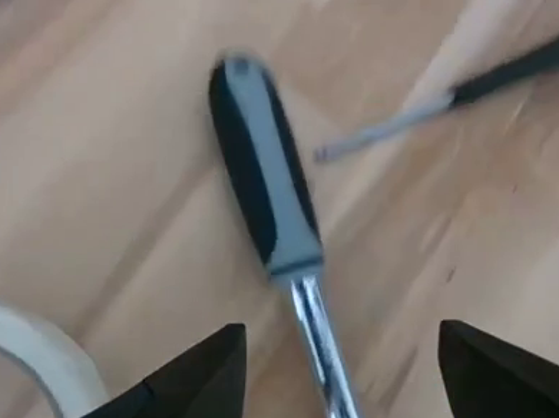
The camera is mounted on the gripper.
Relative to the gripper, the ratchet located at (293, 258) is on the left.
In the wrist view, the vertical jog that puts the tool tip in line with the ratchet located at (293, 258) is 4 mm up.
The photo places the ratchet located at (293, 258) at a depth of 148 mm.
